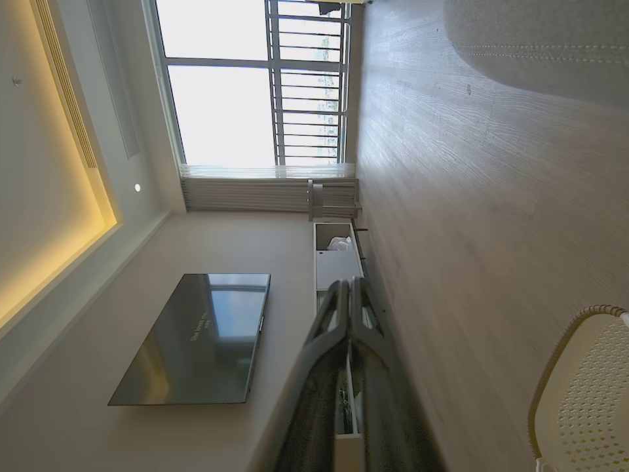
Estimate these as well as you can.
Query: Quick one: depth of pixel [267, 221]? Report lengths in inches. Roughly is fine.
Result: roughly 136 in
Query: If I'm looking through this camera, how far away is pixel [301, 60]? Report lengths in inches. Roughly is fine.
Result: roughly 126 in
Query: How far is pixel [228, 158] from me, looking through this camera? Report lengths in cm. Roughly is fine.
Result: roughly 365 cm
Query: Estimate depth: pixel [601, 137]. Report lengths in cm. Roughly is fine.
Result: roughly 48 cm
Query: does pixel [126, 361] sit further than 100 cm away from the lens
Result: yes
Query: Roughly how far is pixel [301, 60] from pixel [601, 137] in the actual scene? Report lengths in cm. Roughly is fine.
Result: roughly 318 cm
